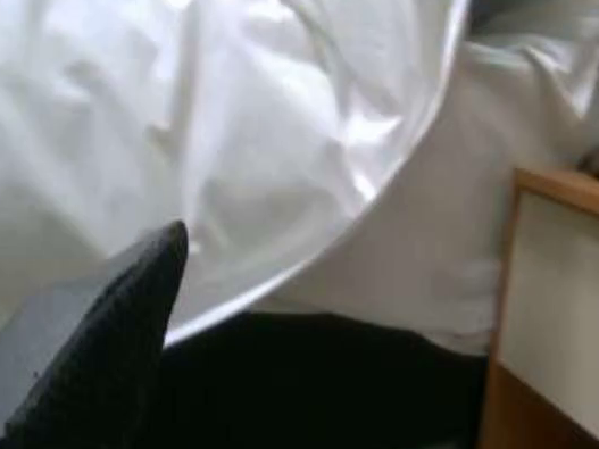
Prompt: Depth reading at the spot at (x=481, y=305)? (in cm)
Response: 58.5

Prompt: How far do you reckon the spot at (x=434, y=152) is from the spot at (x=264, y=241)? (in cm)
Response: 23.0

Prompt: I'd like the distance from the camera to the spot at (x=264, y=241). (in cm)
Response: 38.0

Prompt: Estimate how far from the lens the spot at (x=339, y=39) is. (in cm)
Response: 40.6

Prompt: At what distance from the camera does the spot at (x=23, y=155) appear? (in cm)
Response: 34.1

